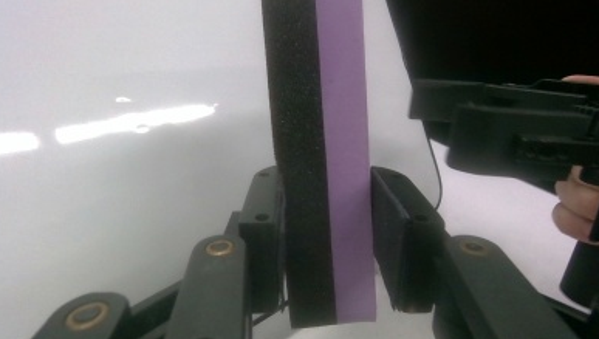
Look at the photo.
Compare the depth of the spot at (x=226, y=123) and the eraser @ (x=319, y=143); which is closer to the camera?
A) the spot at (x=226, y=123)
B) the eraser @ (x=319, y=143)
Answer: B
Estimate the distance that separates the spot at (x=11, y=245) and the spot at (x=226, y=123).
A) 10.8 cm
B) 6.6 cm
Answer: A
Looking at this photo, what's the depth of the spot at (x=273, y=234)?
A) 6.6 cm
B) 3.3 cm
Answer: A
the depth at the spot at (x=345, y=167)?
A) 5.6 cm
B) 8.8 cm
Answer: B
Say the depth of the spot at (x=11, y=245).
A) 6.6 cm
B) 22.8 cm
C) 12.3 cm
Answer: C
